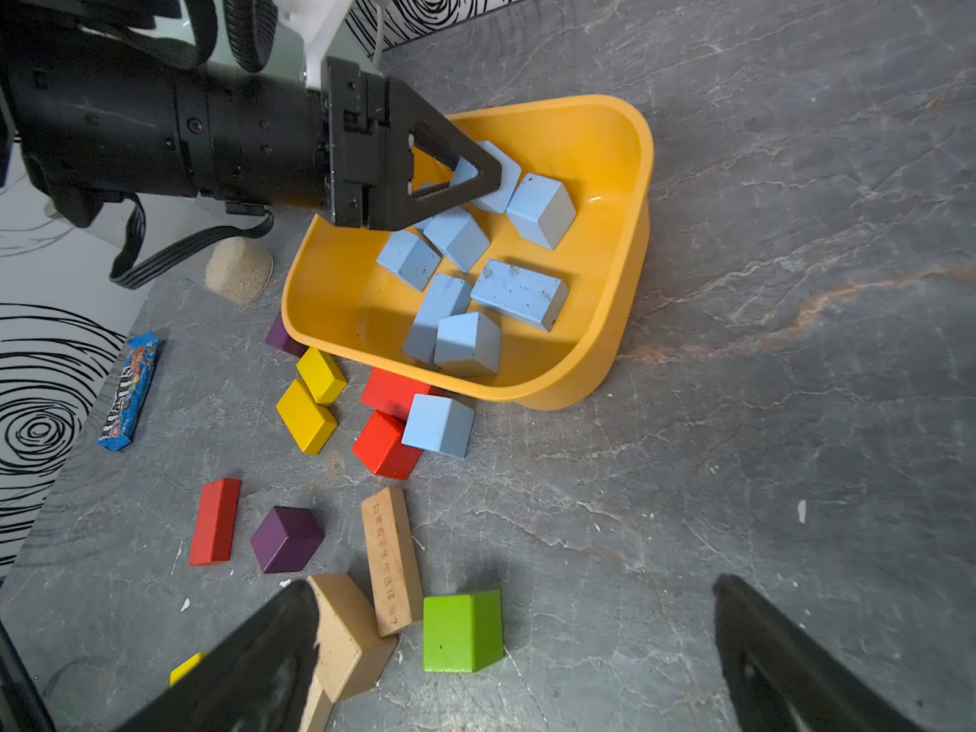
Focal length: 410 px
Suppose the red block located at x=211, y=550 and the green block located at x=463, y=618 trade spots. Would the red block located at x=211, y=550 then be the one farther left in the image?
No.

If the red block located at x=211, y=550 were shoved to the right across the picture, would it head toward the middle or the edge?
The middle.

